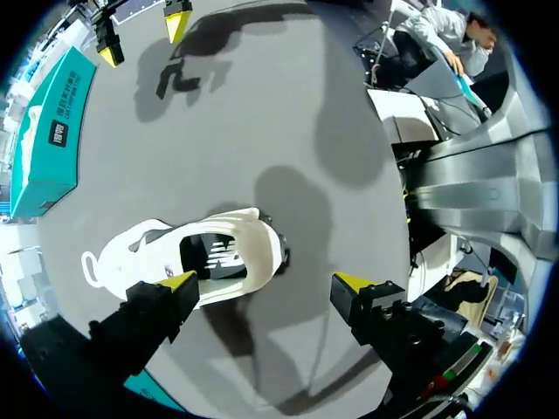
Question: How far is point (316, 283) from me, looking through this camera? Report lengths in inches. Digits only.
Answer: 10.1

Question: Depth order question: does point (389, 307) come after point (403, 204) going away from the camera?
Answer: No.

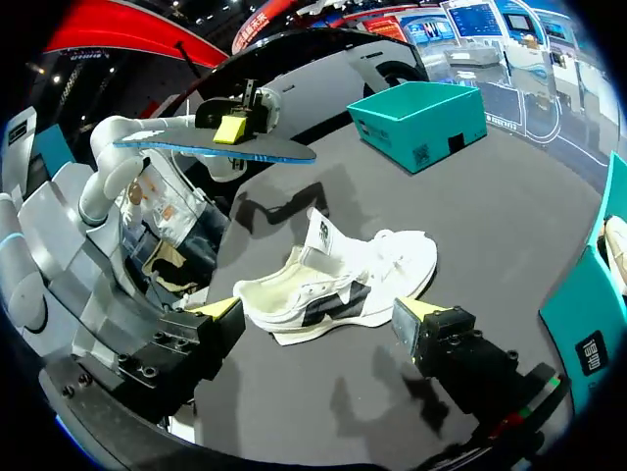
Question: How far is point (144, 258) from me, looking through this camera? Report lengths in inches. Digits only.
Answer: 63.7

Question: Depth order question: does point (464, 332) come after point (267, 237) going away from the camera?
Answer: No.

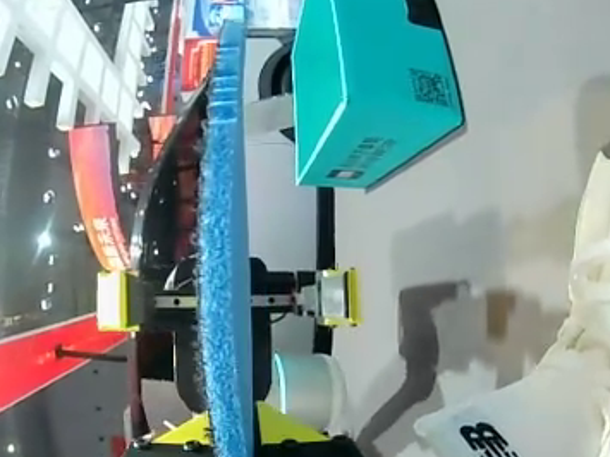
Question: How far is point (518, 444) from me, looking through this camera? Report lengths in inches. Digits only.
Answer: 3.6

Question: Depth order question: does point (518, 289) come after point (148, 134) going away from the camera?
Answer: No.

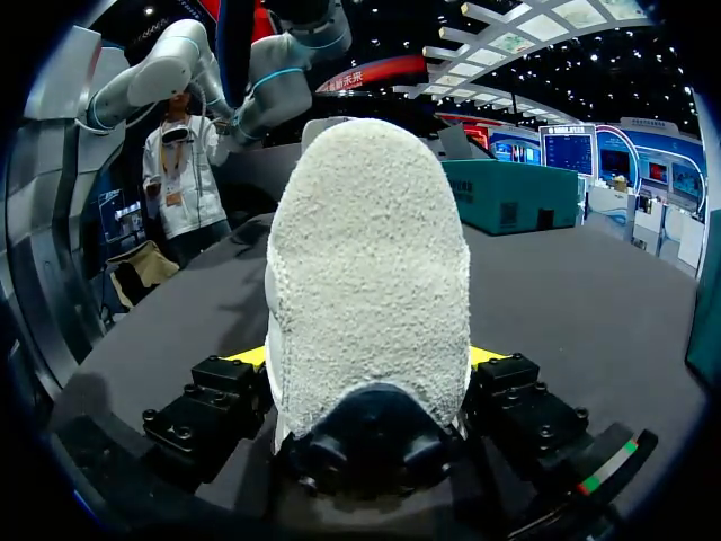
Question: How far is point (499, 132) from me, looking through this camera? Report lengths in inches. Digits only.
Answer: 211.2

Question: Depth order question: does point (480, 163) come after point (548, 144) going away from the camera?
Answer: No.

